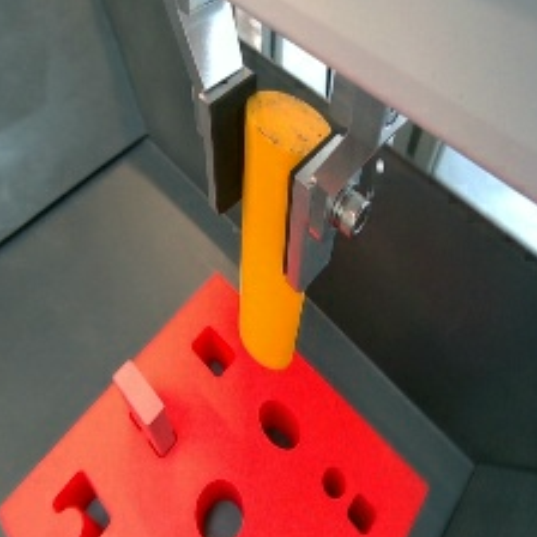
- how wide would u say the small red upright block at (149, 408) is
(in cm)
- Approximately 2.3 cm
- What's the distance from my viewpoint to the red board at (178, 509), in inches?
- Approximately 10.8 in
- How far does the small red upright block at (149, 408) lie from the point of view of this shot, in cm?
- Approximately 25.5 cm
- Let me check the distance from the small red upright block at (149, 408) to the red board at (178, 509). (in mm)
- Approximately 66 mm
